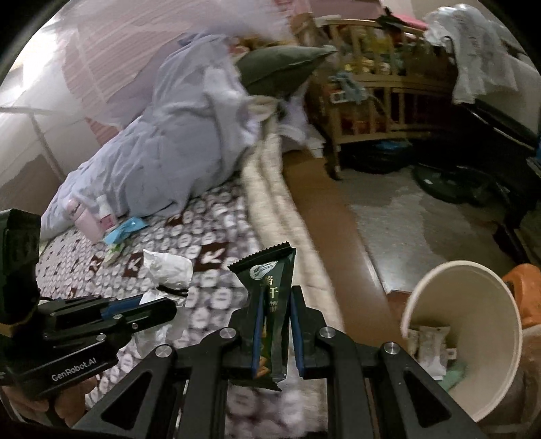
Measured from the camera, the farther of the spot at pixel [393, 295] and the spot at pixel [288, 376] is the spot at pixel [393, 295].
The depth of the spot at pixel [323, 172] is 35.1 cm.
Measured from the camera, the spot at pixel [399, 81] is 68.0 cm away.
The spot at pixel [213, 173] is at a depth of 34.7 cm.
Between the spot at pixel [374, 131] and the spot at pixel [343, 280], the more distant from the lens is the spot at pixel [374, 131].
The distance separating the spot at pixel [374, 131] and the spot at pixel [323, 172] is roughly 76.7 cm.
